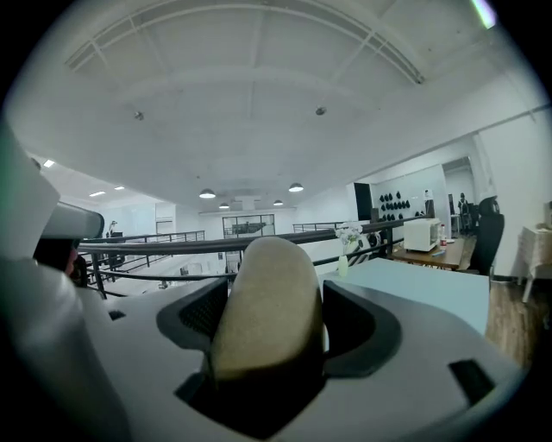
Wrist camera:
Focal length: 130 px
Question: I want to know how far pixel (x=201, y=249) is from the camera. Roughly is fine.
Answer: 0.8 metres

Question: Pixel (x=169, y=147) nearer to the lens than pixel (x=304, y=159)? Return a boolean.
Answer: true

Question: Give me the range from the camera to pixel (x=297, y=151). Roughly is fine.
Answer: 4.1 metres

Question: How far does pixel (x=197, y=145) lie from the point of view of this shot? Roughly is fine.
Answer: 3.2 metres

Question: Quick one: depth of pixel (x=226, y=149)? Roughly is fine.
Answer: 3.7 metres

